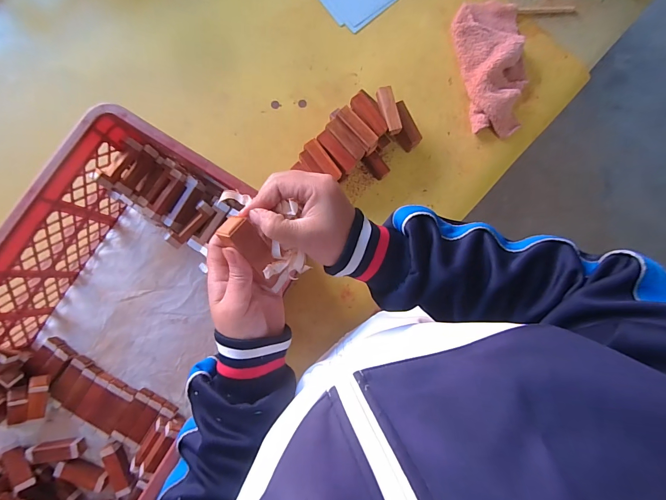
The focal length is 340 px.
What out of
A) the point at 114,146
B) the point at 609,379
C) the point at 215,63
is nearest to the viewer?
the point at 609,379

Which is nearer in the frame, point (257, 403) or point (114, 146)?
point (257, 403)

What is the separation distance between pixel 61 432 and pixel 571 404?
2.298 feet

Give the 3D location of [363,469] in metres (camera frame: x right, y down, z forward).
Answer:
(0.018, 0.132, 0.205)

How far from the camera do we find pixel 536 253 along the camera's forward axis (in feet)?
0.973

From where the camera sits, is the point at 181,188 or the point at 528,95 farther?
the point at 528,95

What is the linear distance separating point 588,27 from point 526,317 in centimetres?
71.7

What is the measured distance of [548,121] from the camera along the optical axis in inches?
26.20

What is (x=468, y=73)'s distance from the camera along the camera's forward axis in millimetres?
636

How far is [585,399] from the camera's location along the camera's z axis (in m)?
0.173

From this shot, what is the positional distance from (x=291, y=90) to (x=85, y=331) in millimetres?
546

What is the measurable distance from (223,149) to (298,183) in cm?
39.2

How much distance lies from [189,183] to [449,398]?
42.4 centimetres

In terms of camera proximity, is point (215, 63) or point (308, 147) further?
point (215, 63)

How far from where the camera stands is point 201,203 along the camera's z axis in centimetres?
47.0

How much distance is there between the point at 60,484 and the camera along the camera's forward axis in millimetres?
500

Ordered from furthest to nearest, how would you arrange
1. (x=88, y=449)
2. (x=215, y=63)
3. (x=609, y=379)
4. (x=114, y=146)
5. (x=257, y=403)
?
(x=215, y=63) > (x=88, y=449) > (x=114, y=146) > (x=257, y=403) > (x=609, y=379)

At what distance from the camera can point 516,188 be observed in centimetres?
142.1

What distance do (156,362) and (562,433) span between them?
21.74 inches

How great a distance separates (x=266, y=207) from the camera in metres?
0.276

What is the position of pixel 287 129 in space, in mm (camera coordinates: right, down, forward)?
(-86, -221, 615)

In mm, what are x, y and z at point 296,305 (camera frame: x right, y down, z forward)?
(-65, 95, 573)

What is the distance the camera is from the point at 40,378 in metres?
0.479
